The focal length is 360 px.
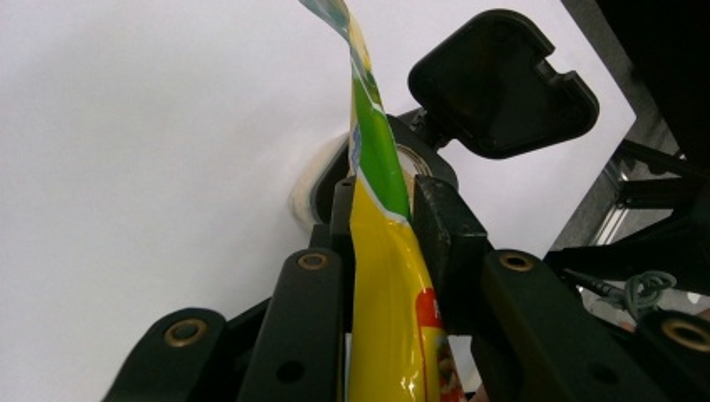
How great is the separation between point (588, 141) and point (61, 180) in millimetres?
448

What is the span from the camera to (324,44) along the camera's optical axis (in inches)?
10.85

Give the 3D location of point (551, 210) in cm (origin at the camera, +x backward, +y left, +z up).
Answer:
(-35.5, -19.3, -0.9)

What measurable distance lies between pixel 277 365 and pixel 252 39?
0.26 m

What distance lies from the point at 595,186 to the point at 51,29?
1.54m

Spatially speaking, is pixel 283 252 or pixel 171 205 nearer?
pixel 171 205

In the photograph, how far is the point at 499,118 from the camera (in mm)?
182

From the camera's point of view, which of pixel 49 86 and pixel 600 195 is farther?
pixel 600 195

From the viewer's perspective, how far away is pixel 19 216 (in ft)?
0.69

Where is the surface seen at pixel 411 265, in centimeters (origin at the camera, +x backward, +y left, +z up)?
(-7.6, -1.2, -1.3)

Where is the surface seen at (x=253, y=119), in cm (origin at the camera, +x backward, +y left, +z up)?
(-25.7, 7.2, 5.8)

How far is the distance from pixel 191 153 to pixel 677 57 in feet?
4.60

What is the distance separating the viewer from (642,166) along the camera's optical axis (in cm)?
139.9

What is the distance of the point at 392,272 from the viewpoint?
76 millimetres

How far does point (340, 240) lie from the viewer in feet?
0.29

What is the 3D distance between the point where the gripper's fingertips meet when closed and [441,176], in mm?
113

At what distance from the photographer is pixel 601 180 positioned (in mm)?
1336

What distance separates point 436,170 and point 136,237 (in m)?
0.19

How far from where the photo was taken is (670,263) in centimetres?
41.4

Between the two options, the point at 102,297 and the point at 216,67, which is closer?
the point at 102,297

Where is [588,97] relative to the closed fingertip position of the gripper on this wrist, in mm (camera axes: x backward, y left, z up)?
(-37, -86, 44)

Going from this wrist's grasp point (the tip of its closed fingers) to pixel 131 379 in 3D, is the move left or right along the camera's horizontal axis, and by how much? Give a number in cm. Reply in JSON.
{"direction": "left", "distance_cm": 4.1}

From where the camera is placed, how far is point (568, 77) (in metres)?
0.15

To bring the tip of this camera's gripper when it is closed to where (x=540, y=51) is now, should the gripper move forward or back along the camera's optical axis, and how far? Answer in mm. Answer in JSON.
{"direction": "forward", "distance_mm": 32}

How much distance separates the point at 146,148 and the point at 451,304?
224 millimetres
